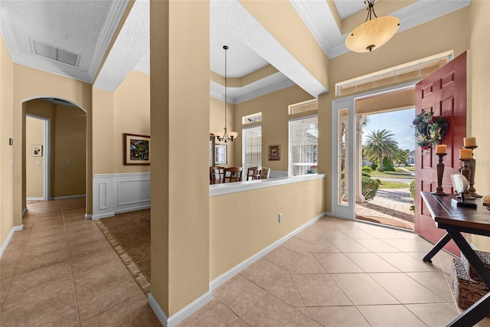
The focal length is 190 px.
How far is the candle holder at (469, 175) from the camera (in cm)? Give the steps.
Opposite edges: (466, 160), (467, 199)
Physical size ≈ 33.4 cm
Apparent size = √((467 − 466)² + (199 − 160)²) = 39 px
Distance from the camera = focal length × physical size ÷ apparent size = 190 × 33.4 ÷ 39 = 162.7 cm
